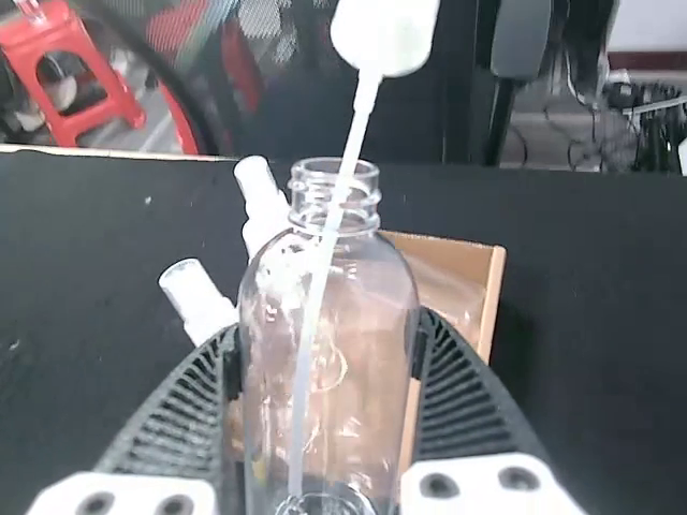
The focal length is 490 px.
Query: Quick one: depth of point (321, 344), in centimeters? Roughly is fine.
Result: 12 centimeters or so.
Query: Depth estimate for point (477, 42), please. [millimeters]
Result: Estimated at 514 millimeters.
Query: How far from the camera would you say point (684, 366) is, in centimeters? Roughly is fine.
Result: Roughly 28 centimeters.
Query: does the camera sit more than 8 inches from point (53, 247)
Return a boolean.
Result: true
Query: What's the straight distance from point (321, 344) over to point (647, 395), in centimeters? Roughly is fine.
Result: Close to 25 centimeters.
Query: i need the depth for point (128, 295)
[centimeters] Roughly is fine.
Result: 39 centimeters.
